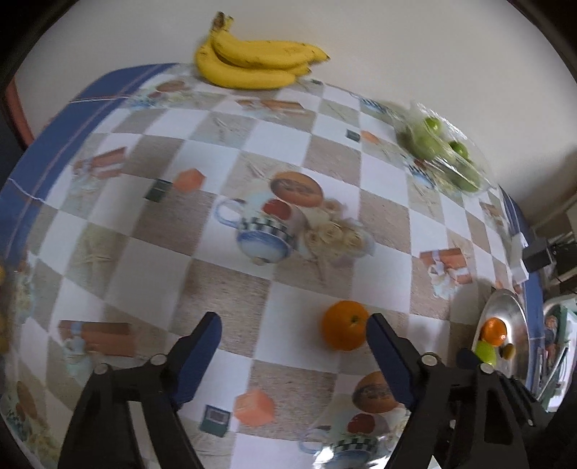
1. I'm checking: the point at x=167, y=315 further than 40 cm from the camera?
No
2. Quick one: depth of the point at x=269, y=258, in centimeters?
About 17.6 cm
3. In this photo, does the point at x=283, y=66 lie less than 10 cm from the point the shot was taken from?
No
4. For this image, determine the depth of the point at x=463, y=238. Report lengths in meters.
About 0.243 m
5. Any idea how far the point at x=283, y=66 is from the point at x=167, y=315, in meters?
About 0.347 m
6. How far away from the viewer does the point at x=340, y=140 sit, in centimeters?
About 24.9 cm
